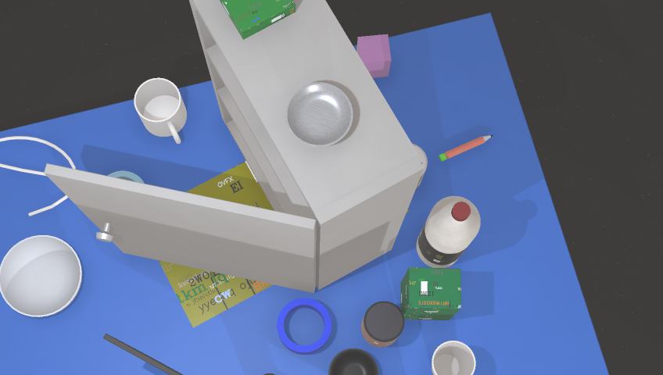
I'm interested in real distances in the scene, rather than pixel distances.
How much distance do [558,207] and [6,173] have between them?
1.417 meters

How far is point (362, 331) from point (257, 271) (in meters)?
0.236

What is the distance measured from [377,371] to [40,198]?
28.87 inches

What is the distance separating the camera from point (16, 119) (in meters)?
2.710

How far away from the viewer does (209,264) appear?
73.22 inches

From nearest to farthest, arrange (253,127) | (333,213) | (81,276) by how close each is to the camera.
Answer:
(333,213), (253,127), (81,276)

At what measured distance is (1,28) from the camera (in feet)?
9.096

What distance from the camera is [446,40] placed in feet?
6.799

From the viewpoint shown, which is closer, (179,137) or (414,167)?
(414,167)

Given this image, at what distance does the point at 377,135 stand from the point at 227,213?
0.757 feet

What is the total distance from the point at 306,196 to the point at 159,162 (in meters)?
0.701

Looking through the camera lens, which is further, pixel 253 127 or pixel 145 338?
pixel 145 338

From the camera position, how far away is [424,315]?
186.3 centimetres

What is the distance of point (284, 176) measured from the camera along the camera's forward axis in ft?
5.173

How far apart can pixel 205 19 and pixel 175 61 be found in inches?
53.30

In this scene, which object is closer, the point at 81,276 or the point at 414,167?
the point at 414,167

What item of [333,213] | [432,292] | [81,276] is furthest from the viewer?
[81,276]

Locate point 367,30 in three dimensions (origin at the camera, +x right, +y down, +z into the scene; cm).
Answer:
(9.8, -43.4, 278.9)

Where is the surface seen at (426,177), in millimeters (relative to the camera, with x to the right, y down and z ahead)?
(187, -19, 2000)

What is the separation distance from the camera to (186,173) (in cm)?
199.4

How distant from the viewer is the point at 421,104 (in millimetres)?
2037

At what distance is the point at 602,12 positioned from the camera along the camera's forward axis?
281.4 cm

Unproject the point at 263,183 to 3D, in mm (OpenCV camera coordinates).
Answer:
(-133, -8, 1974)
